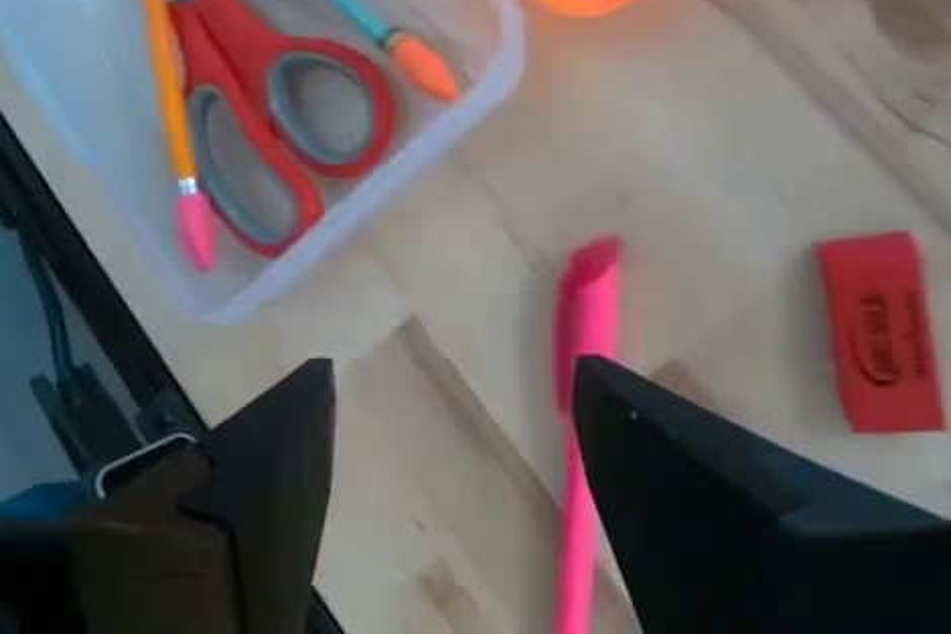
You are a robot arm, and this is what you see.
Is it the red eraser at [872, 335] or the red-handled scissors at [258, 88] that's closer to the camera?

the red eraser

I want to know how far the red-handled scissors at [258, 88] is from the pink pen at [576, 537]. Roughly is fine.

18 centimeters

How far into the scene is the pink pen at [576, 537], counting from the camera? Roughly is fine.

20 centimeters

